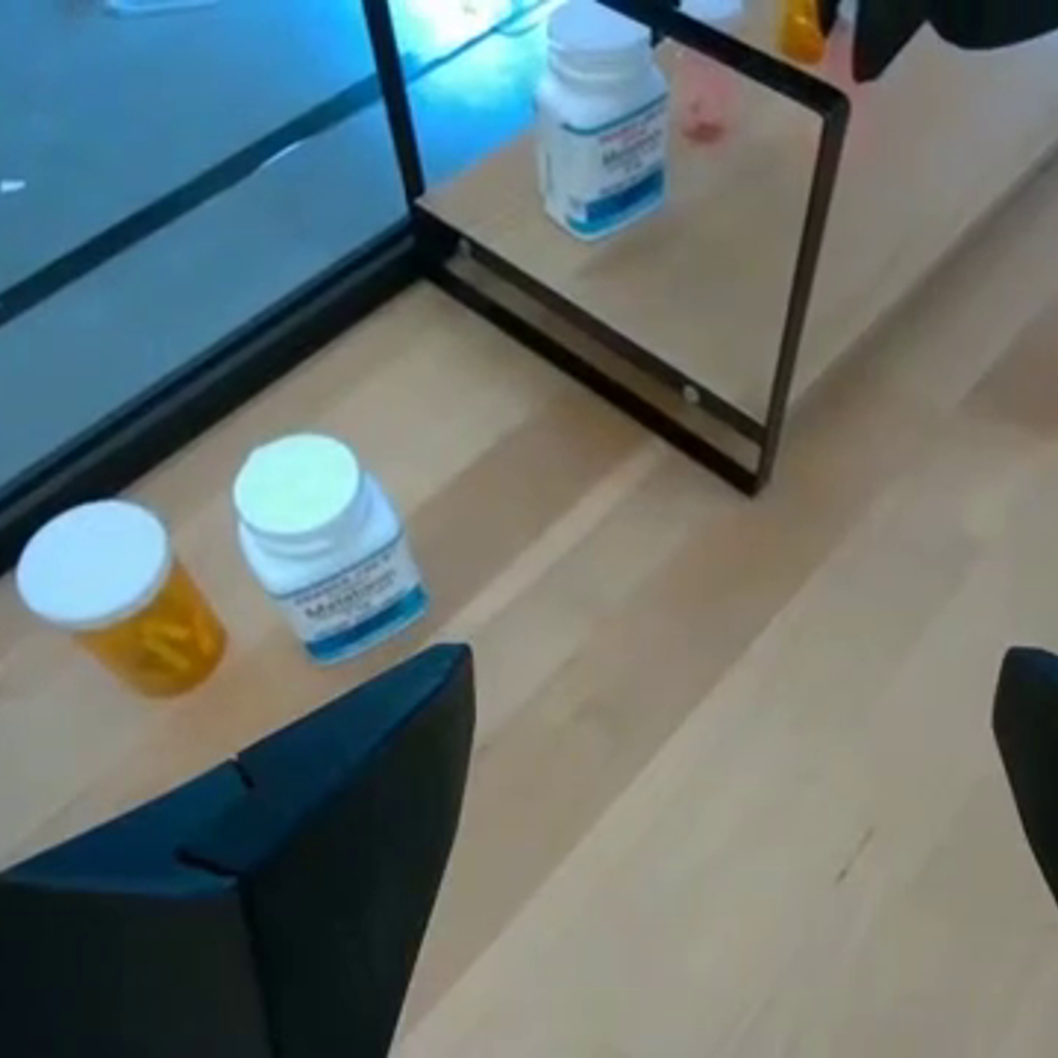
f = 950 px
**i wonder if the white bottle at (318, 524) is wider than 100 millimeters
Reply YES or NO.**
NO

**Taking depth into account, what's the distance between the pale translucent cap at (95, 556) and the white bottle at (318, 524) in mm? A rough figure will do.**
75 millimeters

